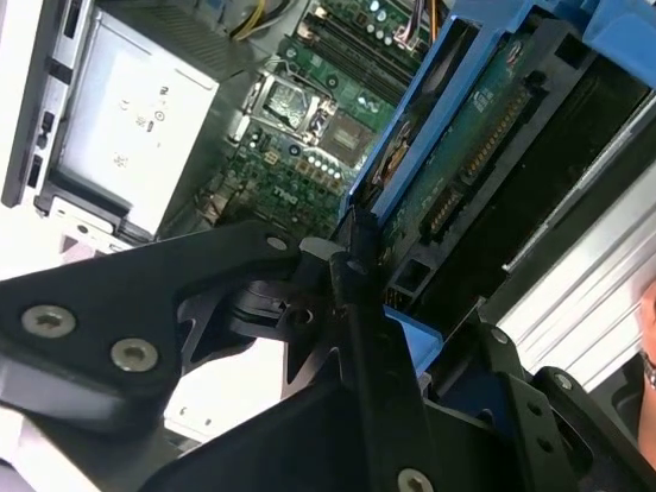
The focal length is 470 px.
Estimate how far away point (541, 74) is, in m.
0.099
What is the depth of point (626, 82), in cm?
9.6
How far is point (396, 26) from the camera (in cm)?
39.7
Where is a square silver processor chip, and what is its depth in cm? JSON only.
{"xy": [347, 137], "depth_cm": 45.3}
